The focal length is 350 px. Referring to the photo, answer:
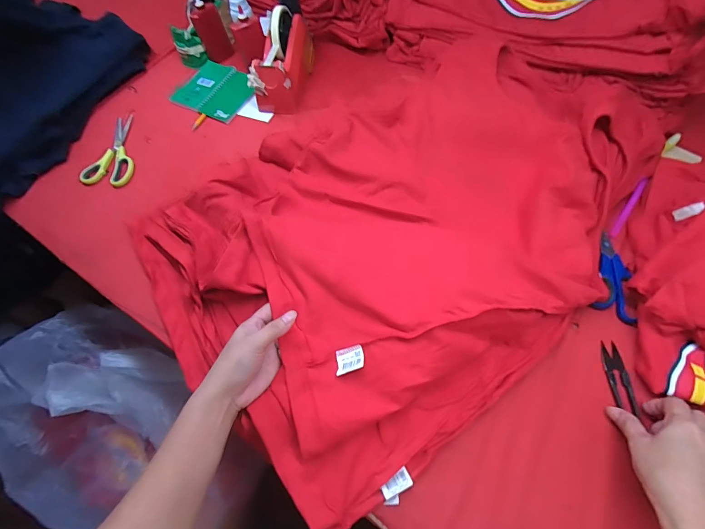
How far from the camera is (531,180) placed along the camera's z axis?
489mm

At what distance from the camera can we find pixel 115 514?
30.0 cm

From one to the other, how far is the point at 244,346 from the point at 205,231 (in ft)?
0.72

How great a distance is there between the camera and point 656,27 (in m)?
0.49

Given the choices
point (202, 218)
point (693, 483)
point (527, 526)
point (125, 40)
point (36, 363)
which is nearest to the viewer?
point (693, 483)

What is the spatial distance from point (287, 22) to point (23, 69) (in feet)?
1.88

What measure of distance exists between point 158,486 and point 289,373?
0.15m

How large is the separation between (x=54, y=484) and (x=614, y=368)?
962 mm

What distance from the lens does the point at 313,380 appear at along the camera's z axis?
39.8 cm

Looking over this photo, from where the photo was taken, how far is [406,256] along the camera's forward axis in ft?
1.41

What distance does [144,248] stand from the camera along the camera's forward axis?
0.54 meters

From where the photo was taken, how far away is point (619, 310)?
450 mm

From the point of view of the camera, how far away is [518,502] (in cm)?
37.2

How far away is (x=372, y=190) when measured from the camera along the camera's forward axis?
52.8 cm

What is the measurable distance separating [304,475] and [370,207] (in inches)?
13.62

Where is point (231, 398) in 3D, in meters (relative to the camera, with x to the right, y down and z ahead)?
(-0.125, 0.139, 0.368)

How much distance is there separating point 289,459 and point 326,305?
17.0cm

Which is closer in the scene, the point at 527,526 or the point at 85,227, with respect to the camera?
the point at 527,526

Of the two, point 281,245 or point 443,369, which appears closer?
point 443,369

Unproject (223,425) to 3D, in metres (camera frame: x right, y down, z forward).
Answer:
(-0.131, 0.164, 0.360)

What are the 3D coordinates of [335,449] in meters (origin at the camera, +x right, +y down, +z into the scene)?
(-0.018, 0.202, 0.387)

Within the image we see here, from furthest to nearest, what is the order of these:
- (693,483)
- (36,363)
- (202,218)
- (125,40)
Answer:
(125,40)
(36,363)
(202,218)
(693,483)
